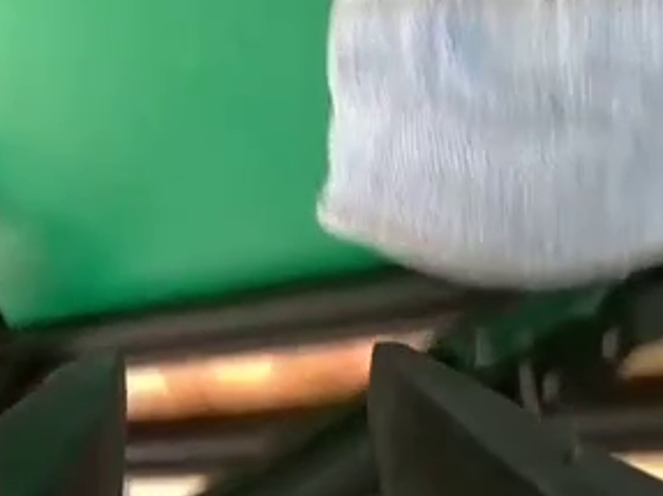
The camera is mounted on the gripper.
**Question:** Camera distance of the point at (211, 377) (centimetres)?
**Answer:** 29.5

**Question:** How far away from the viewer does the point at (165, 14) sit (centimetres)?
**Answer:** 22.4

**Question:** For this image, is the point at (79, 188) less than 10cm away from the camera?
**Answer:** No.

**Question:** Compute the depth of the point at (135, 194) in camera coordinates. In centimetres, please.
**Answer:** 25.7

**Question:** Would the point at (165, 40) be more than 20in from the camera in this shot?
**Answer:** No.

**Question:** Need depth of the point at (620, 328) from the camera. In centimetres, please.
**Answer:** 23.1

